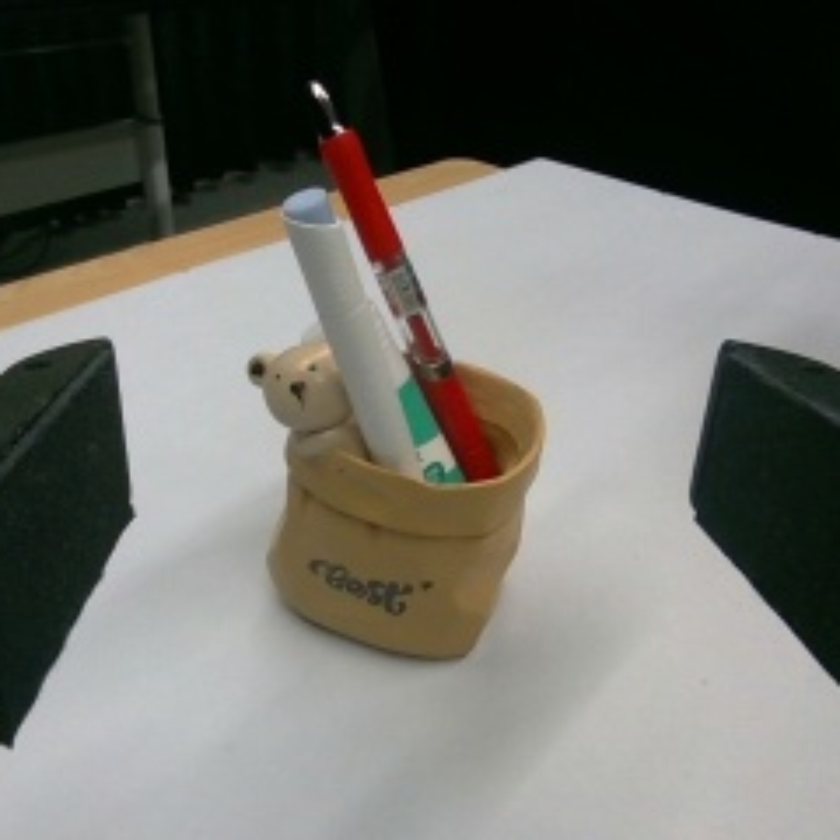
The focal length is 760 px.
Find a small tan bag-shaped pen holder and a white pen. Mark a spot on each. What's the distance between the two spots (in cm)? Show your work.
Small tan bag-shaped pen holder: at (397, 547), depth: about 21.8 cm
White pen: at (404, 446), depth: about 21.3 cm
Gap in the image plane: about 2.9 cm
Depth gap = 21.8 - 21.3 = 0.5 cm
Distance = sqrt(gap in the image plane^2 + depth gap^2) = sqrt(2.9^2 + 0.5^2) = 2.9 cm
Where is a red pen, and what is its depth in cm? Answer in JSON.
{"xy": [344, 155], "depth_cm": 22.4}
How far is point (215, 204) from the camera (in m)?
2.409
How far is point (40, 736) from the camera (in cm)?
22.4
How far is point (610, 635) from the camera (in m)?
0.261
